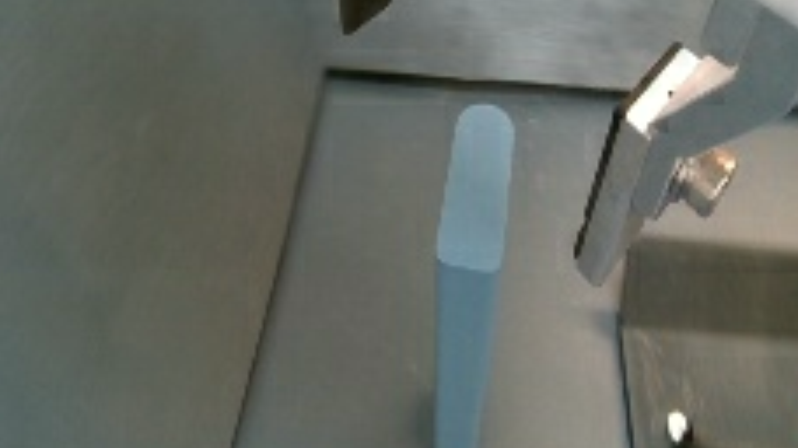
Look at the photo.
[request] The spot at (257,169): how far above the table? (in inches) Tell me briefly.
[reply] Its height is 1.1 inches.
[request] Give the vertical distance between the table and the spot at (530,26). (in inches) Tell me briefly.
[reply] It's 1.2 inches up.
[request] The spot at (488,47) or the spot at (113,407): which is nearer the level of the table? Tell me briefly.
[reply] It's the spot at (488,47).
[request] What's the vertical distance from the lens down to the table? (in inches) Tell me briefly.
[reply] It's 11.1 inches up.
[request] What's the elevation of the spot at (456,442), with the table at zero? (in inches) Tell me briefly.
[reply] It's 1.9 inches up.
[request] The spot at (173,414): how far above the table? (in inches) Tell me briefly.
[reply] Its height is 1.3 inches.
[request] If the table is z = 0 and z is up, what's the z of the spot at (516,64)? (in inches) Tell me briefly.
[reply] Its height is 0.6 inches.
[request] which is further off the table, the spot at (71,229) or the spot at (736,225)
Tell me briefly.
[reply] It's the spot at (71,229).
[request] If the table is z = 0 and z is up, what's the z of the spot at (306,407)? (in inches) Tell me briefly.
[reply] It's 0.0 inches up.
